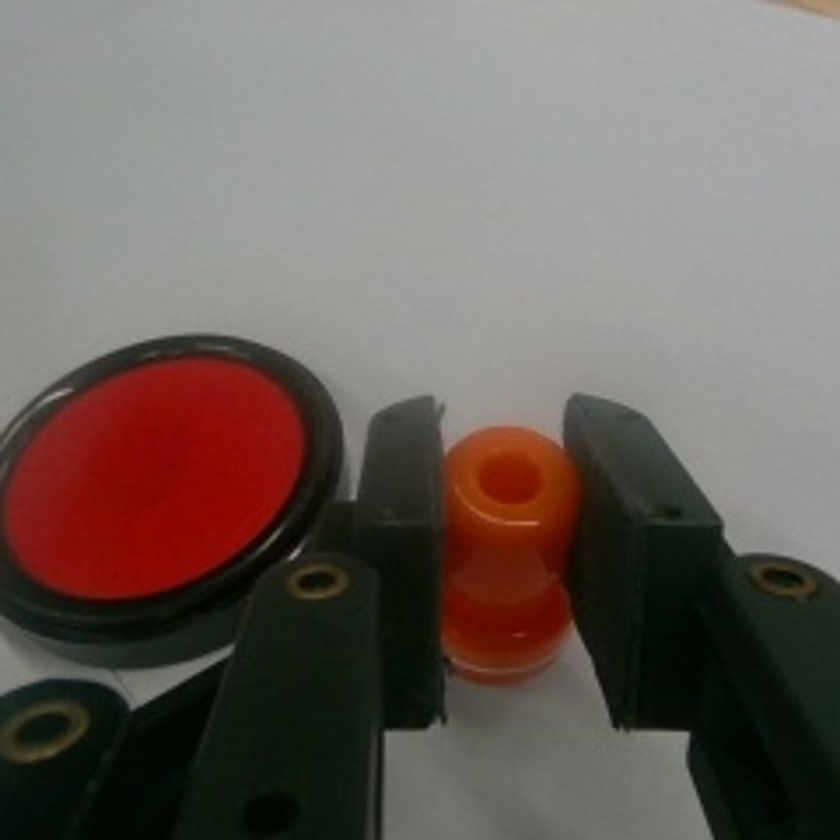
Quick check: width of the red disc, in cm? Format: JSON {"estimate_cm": 5.5}
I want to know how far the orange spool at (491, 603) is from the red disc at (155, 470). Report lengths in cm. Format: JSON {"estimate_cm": 7.5}
